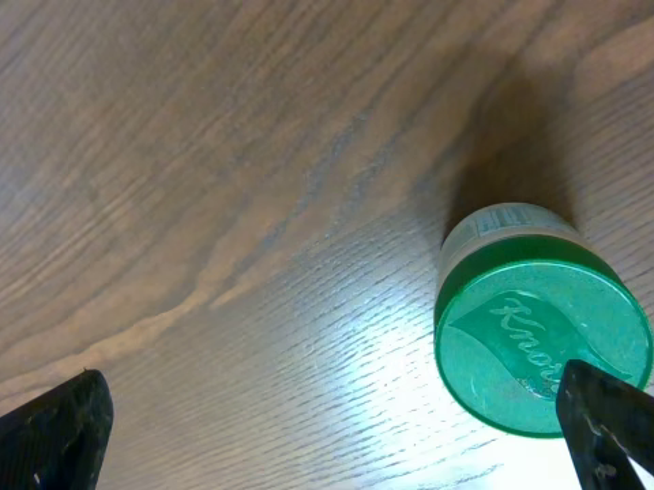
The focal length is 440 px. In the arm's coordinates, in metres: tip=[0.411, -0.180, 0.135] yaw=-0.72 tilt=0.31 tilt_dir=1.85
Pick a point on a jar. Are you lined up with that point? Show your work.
Jar: pixel (542, 334)
Spot straight below the gripper: (399, 240)
Error right in the image ~ 0.054 m
Error up in the image ~ -0.006 m
Image right, in the arm's axes = (cos(yaw), sin(yaw)) = (cos(-0.72), sin(-0.72)) = (0.752, -0.659)
Image up, in the arm's axes = (-sin(yaw), cos(yaw)) = (0.659, 0.752)
Move = error right * image right + error up * image up = 0.054 * (0.752, -0.659) + (-0.006) * (0.659, 0.752) = (0.037, -0.040) m
Target = tip + move = (0.411, -0.180) + (0.037, -0.040) = (0.448, -0.220) m
Length of the move = sqrt(0.037**2 + (-0.040)**2) = 0.054 m
Lined up (within 0.02 m)? 0.054 >= 0.02, so no
